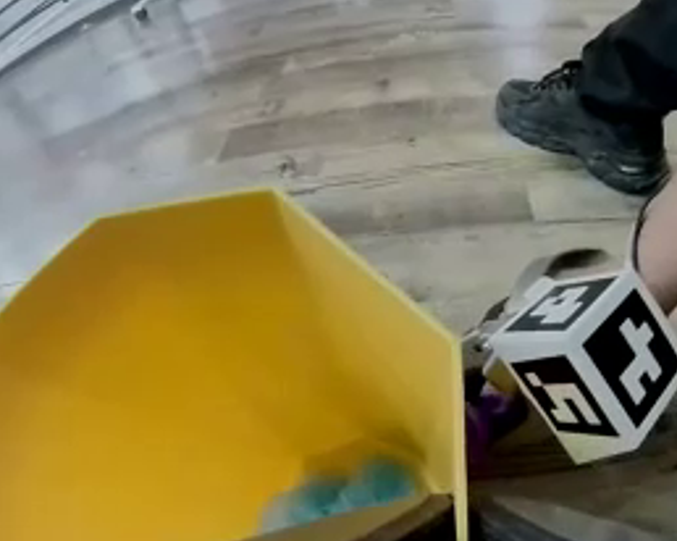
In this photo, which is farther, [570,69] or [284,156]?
[284,156]

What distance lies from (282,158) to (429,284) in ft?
1.188

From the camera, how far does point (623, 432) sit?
5.44 inches

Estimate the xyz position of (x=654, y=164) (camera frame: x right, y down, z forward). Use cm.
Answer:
(40.4, -15.3, 40.8)

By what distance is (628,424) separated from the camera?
137 mm

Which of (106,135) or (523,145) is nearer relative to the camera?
(523,145)

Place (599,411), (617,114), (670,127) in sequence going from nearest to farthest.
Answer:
(599,411)
(617,114)
(670,127)

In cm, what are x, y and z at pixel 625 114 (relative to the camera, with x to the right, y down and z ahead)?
(34.4, -20.7, 39.4)

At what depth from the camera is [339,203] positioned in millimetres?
571

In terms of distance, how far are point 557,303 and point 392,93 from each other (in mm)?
624

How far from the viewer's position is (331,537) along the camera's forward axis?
0.245ft

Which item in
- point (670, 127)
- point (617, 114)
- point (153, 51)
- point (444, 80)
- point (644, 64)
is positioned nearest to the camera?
point (644, 64)

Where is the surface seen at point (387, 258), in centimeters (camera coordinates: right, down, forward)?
(5.9, -1.5, 48.8)

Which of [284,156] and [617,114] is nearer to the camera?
[617,114]

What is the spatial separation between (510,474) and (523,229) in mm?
292

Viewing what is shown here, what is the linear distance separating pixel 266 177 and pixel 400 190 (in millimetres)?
231

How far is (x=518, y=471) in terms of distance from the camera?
30.1 centimetres

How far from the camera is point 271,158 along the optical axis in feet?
2.237

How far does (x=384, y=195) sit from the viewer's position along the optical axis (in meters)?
0.554

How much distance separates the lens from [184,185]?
72.1 centimetres

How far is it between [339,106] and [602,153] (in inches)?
18.30

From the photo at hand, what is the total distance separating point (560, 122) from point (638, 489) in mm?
469

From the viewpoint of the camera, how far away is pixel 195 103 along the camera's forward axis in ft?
3.003
